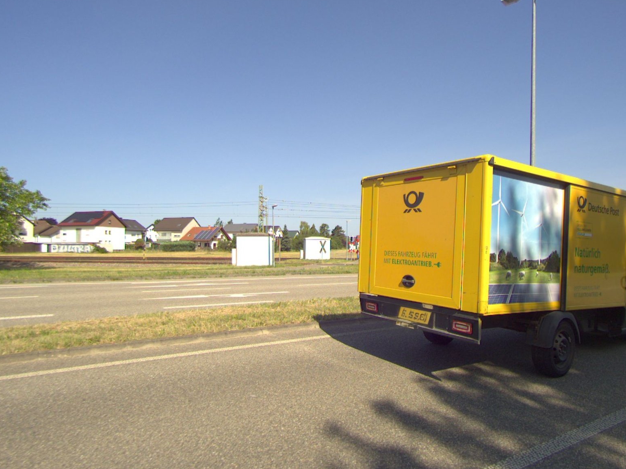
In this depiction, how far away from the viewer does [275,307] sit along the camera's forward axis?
910cm

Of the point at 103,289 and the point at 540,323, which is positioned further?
the point at 103,289

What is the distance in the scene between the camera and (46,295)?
1120 cm

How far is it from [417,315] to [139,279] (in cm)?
1601

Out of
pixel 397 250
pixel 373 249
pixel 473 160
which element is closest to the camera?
pixel 397 250

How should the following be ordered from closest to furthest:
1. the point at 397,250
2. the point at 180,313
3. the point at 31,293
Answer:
the point at 397,250, the point at 180,313, the point at 31,293

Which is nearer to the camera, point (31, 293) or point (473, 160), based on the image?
point (473, 160)

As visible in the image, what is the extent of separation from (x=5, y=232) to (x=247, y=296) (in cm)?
2179

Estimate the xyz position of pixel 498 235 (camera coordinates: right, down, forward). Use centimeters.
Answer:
(185, 1, 414)

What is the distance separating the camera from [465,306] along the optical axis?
12.7 ft

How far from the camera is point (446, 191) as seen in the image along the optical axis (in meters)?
3.69

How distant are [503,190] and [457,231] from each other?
0.83 metres

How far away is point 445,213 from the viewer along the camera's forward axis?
12.1ft

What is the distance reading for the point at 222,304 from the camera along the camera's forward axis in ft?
30.2

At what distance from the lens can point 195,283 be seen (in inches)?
602

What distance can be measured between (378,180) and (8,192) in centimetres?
3546

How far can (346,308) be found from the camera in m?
3.72

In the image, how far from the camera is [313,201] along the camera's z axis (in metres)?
4.26

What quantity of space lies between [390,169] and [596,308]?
12.5 ft

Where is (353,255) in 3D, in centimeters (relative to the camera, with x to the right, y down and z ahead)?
(37, 19, 372)

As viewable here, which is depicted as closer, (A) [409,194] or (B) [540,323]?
(A) [409,194]

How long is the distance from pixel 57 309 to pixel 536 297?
961 centimetres

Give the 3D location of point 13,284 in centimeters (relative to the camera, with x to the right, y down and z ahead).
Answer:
(-1137, 181, 1444)
